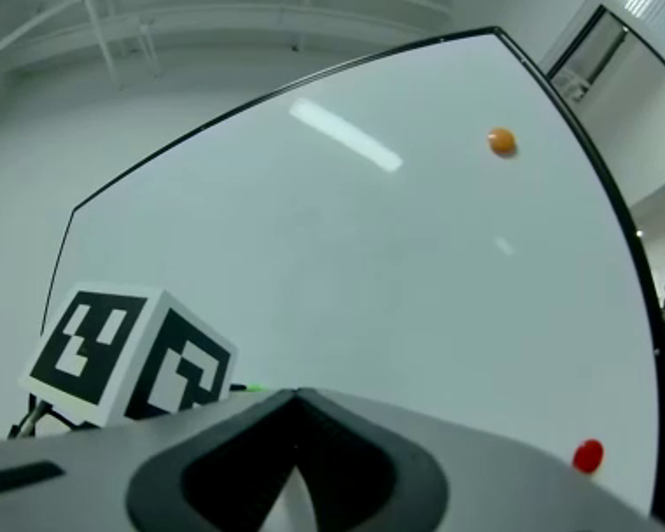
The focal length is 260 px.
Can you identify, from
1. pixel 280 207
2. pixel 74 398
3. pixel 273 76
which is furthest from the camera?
pixel 273 76

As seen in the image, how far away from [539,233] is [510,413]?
0.523 feet

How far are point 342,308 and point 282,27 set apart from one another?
198.0 cm

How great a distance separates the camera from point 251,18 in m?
1.236

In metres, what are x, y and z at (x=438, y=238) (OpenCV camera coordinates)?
(0.102, -0.025, 0.248)

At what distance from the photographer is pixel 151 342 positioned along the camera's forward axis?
0.093 meters

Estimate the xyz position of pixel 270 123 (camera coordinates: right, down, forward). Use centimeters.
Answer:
(-9.5, -22.9, 37.9)

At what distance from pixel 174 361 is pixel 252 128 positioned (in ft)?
1.311

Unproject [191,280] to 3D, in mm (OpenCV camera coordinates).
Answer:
(-191, 22, 328)

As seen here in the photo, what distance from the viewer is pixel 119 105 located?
3.711 ft

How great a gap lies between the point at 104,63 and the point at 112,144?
922mm

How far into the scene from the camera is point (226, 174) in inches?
14.71

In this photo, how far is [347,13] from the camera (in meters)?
1.371

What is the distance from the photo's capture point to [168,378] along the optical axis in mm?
97

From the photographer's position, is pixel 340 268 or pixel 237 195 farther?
pixel 237 195

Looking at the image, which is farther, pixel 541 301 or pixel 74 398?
pixel 541 301

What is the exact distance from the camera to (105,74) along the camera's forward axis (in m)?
1.160

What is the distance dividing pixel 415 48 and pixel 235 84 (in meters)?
1.527

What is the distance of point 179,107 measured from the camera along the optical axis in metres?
1.234

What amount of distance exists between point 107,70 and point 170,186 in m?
1.890

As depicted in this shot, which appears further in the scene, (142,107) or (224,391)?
(142,107)

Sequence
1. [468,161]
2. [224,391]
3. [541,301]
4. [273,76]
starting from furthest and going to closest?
[273,76] → [468,161] → [541,301] → [224,391]

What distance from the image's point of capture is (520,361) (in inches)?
7.67
